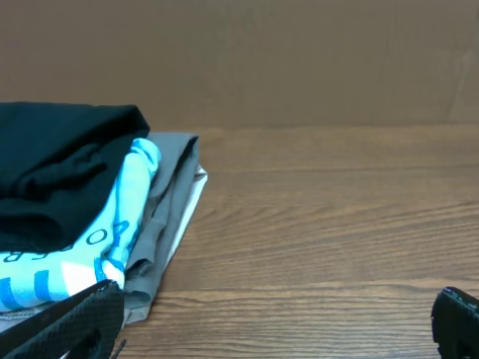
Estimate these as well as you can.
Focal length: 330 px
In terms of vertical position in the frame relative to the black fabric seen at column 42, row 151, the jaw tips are further down.
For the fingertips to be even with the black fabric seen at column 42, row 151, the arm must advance 18.3 centimeters.
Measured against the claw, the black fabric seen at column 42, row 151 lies left.
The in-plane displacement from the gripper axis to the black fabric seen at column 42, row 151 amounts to 19.8 centimeters to the left and 2.3 centimeters down.
